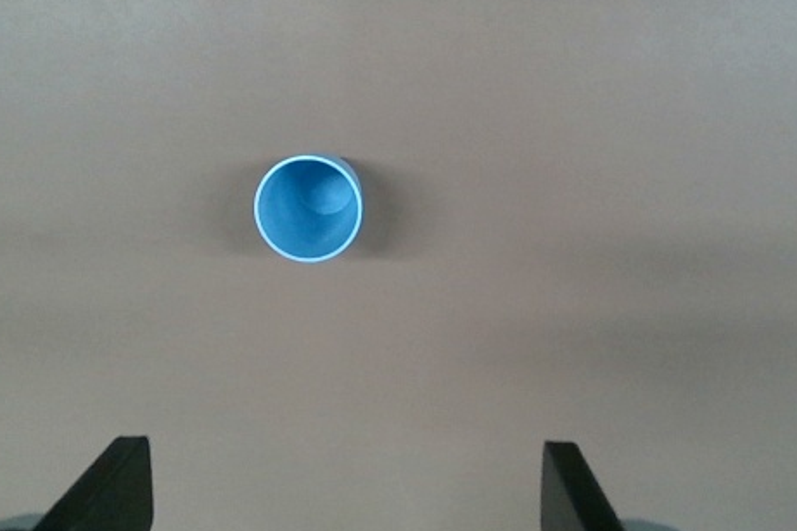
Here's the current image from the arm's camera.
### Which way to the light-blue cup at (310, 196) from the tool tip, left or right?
Left.

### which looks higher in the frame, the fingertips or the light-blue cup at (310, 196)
The light-blue cup at (310, 196).

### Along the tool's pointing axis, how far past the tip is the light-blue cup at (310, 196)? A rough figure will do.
Roughly 43 cm.

